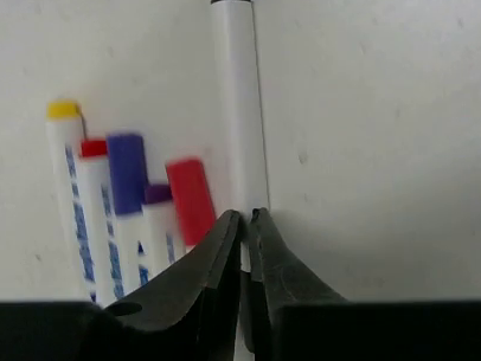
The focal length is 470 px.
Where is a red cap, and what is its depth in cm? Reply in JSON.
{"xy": [194, 208], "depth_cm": 16.1}
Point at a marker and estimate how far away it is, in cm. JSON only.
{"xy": [65, 131], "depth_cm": 18.1}
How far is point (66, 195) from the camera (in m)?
0.188
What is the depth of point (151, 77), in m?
0.168
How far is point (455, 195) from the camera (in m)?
0.135
